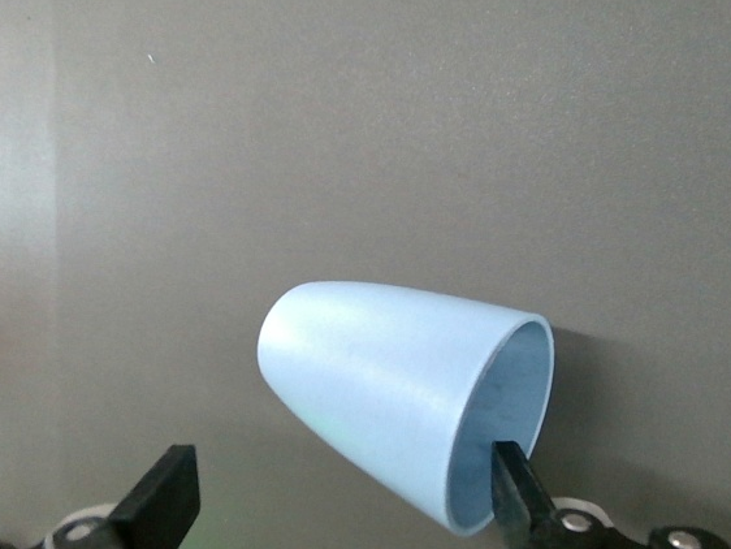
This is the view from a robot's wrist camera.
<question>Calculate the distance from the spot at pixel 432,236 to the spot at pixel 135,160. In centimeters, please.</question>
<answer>Roughly 24.3 centimeters in a straight line.</answer>
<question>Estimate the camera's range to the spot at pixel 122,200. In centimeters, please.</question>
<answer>Roughly 37.4 centimeters from the viewpoint.</answer>
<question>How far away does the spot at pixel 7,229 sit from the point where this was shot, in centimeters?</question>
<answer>49.2 centimeters or so.</answer>
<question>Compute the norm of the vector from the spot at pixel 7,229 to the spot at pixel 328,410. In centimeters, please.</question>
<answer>approx 47.5 centimeters</answer>
